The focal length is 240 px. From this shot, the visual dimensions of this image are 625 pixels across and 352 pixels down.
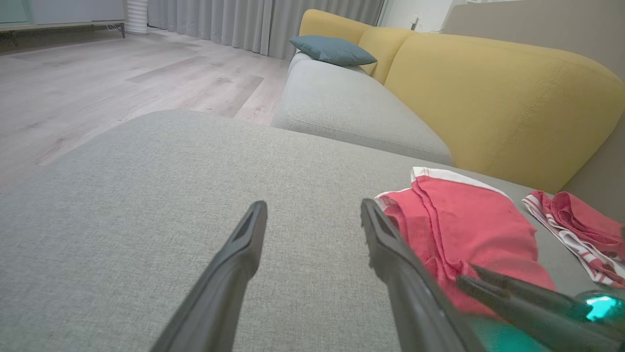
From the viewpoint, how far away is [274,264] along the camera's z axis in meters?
0.21

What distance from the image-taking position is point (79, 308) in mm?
154

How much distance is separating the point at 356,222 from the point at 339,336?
0.403 feet

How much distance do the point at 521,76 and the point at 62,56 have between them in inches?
98.88

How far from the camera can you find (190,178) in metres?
0.28

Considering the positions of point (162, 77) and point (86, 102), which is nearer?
point (86, 102)

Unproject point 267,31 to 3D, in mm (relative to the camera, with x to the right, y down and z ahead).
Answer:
(-637, -2192, 3310)

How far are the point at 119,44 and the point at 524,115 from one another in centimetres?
297.7

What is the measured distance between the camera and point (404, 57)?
1.36 meters

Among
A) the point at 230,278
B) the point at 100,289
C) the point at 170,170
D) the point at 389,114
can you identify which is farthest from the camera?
the point at 389,114

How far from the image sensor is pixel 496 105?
2.176 feet

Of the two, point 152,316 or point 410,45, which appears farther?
point 410,45

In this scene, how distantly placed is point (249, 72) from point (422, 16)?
1.62m

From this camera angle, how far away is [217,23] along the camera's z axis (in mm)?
3237

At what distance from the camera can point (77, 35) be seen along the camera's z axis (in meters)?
2.03

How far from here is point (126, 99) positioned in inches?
48.52

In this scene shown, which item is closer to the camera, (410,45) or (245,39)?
(410,45)

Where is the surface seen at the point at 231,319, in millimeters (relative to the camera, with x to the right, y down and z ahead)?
(-22, 37, 65)

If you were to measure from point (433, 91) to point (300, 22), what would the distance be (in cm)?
305.6

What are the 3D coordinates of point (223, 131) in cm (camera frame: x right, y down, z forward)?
(-15.0, -9.2, 40.0)

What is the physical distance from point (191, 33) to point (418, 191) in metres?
4.15

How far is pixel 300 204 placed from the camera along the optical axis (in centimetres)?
27.9

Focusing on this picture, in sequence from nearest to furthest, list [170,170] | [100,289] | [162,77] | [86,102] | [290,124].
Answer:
[100,289], [170,170], [290,124], [86,102], [162,77]
